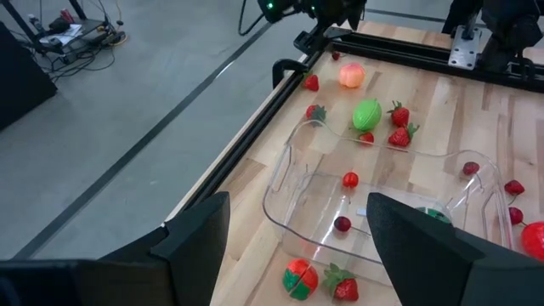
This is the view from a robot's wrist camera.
> If the camera image were accidentally flipped horizontally once, which side of the gripper would the bright green toy fruit @ x=367, y=113 be on, left or right?
left
> Pulling the bright green toy fruit @ x=367, y=113 to centre it in the picture: is the leading edge its right or left side?
left
